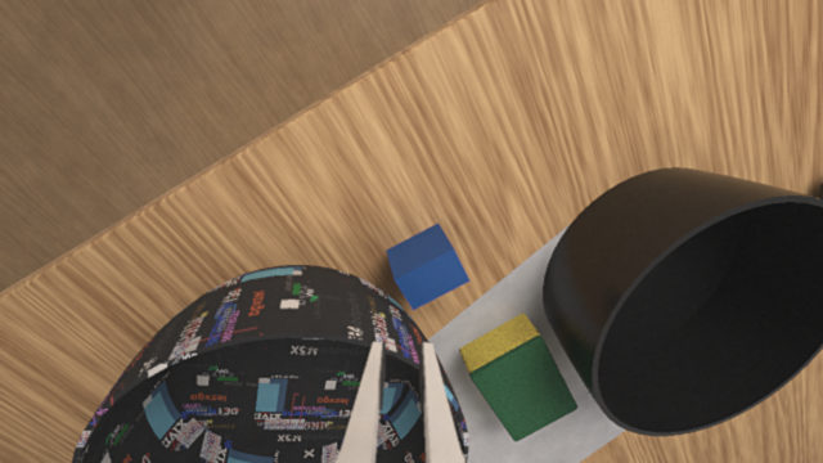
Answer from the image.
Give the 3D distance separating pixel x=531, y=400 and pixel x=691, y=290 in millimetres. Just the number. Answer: 188
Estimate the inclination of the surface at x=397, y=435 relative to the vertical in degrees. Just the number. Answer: 15
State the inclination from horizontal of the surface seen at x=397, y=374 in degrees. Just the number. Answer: 0
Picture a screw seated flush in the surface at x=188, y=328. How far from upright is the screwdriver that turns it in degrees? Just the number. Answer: 87
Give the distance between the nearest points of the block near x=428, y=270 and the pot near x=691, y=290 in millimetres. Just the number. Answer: 81
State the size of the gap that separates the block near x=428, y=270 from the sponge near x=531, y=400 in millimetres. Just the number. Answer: 90
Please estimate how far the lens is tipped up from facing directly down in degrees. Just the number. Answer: 27
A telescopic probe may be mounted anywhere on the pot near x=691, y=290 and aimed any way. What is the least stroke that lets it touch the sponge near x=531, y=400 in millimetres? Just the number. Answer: 11
